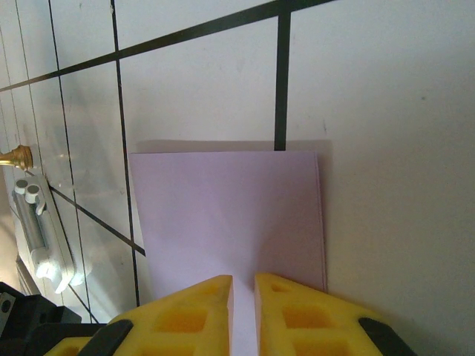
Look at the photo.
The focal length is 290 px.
end effector to the paper at x=238, y=214 axial: 0.5 inches
planar TCP move to the paper at x=238, y=214: Left 0.1 inches and up 0.8 inches
